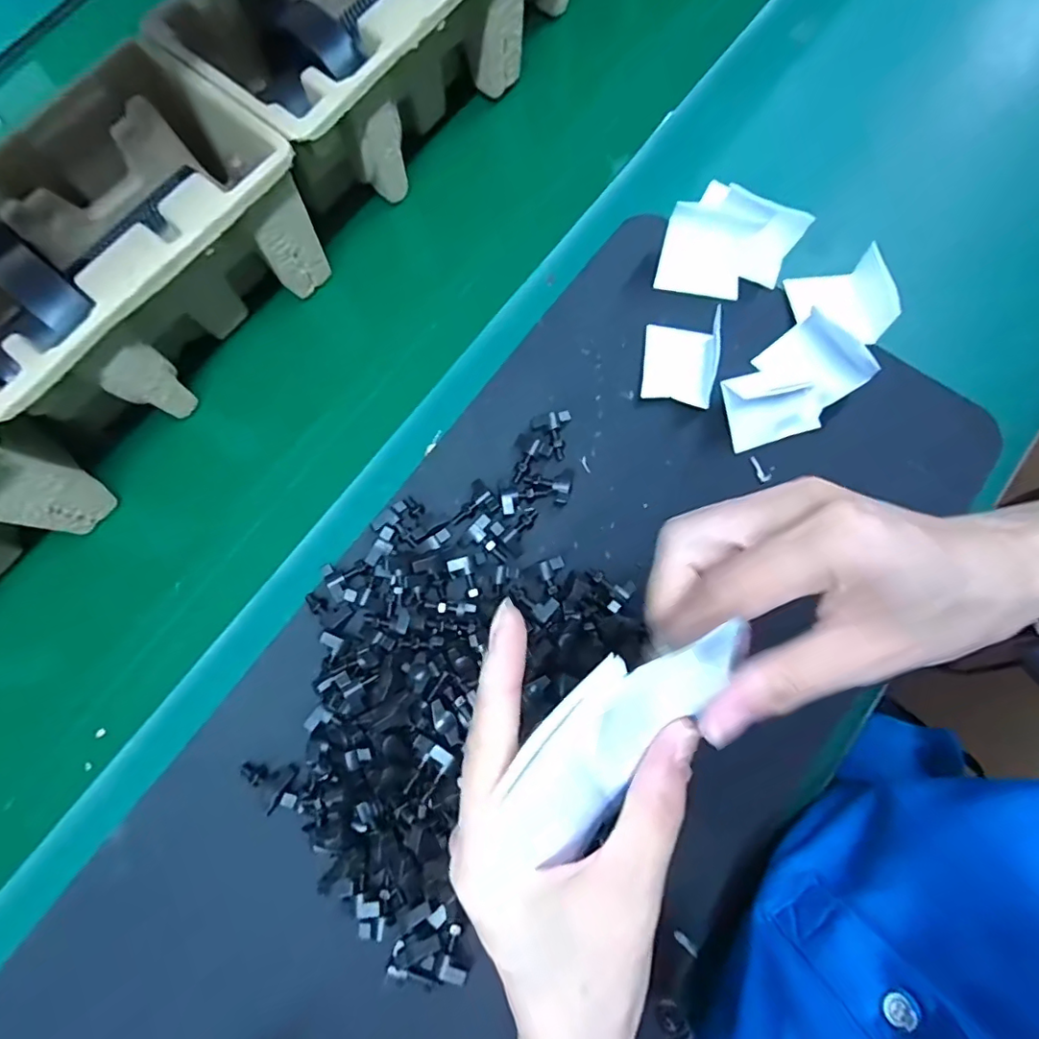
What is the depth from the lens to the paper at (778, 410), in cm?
36.6
